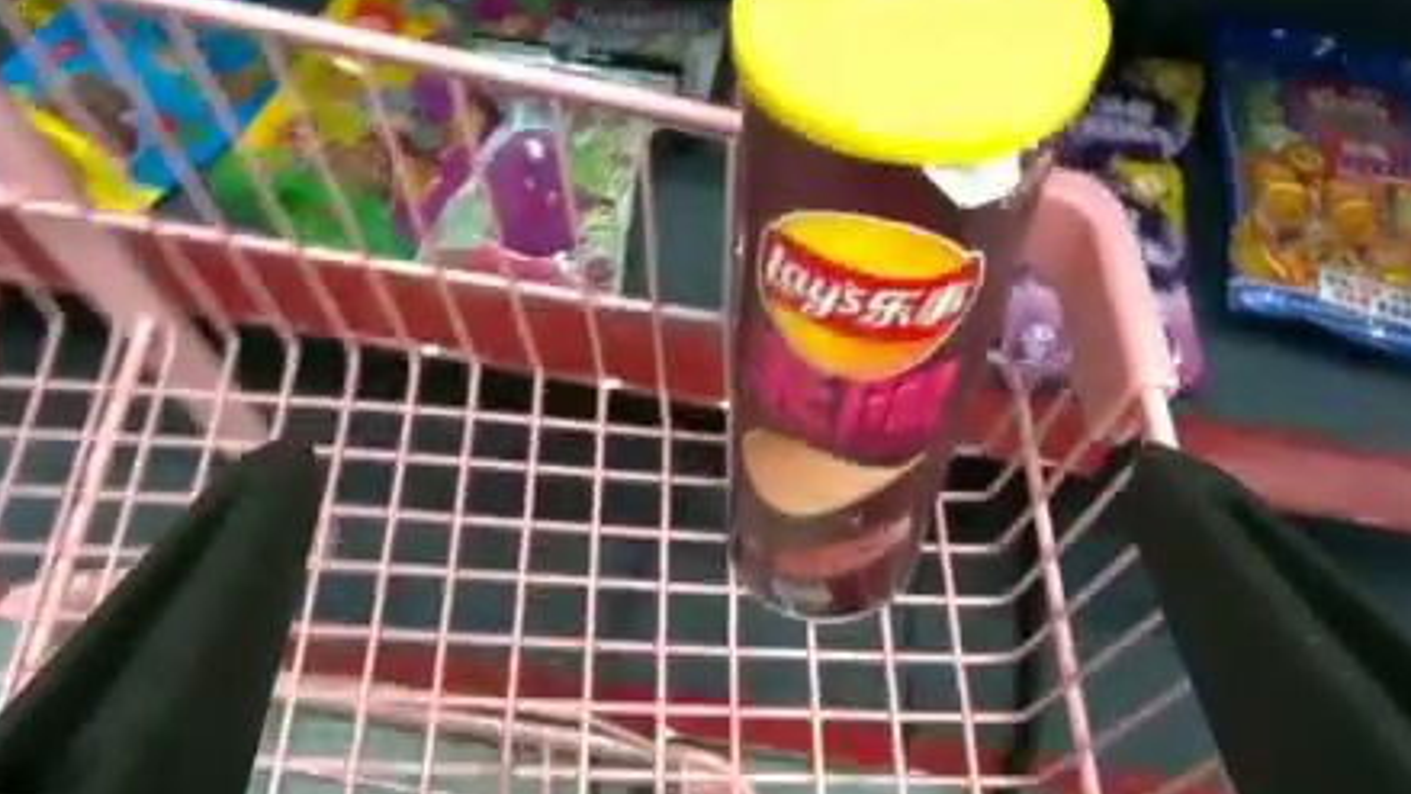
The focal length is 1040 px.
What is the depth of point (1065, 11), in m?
0.201
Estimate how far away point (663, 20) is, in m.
0.672
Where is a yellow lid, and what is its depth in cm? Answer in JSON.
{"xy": [920, 33], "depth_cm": 20.0}
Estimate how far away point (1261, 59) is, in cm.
64.5
